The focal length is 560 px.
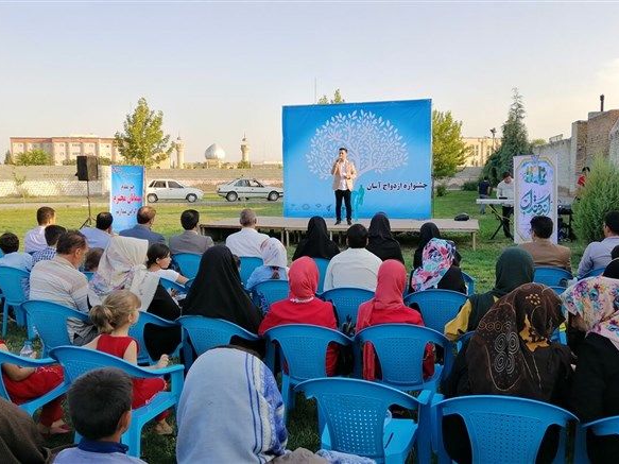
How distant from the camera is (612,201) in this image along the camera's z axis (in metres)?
9.78

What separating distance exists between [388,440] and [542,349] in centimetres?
82

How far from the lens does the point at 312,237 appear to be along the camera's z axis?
5.82 meters

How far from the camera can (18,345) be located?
5.22 meters

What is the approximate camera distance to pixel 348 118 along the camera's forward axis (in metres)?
13.2

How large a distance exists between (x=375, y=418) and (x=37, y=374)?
1889 mm

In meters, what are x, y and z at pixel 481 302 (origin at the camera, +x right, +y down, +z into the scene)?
(0.98, 0.40, 3.18)

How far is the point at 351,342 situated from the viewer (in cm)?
331

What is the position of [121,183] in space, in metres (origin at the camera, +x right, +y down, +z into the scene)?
(-3.86, -1.00, 11.49)

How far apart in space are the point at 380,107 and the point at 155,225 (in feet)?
23.5

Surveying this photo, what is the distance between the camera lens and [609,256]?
16.0 feet

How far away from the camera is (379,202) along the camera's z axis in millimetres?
13122

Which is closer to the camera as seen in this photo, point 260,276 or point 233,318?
point 233,318

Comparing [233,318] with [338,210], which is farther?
[338,210]

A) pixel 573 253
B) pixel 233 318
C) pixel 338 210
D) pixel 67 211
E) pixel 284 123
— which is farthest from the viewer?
pixel 67 211

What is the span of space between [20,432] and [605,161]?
10959mm

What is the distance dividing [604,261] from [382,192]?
27.2 feet

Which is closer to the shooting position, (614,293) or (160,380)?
(614,293)

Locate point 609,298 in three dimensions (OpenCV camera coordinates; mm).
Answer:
(1281, 285, 2372)

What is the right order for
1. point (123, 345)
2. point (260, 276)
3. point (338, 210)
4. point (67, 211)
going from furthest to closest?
point (67, 211), point (338, 210), point (260, 276), point (123, 345)

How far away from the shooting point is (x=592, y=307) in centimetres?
240

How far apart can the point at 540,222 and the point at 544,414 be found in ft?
11.0

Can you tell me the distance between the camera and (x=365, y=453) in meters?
2.40
